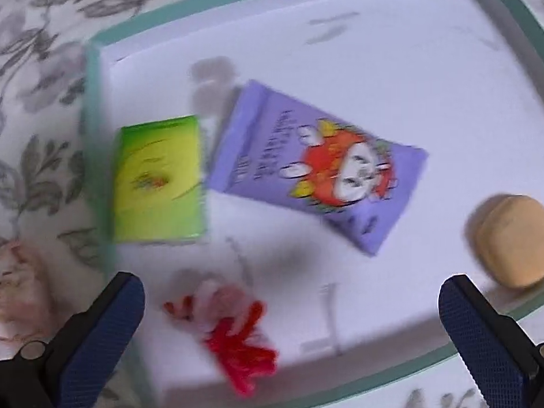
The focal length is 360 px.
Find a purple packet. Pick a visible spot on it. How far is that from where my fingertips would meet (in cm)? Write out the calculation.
Where the fingertips would meet: at (291, 268), depth ≈ 12.9 cm
Purple packet: at (286, 153), depth ≈ 17.5 cm
Forward = object depth - fingertip depth = 17.5 - 12.9 = 4.6 cm
Right of the fingertips ≈ -0.2 cm
Down from the fingertips ≈ -4.5 cm
Distance = √(forward² + right² + down²) = √(4.6² + (-0.2)² + (-4.5)²) = 6.4 cm
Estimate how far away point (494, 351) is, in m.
0.07
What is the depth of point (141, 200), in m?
0.16
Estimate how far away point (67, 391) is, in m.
0.06
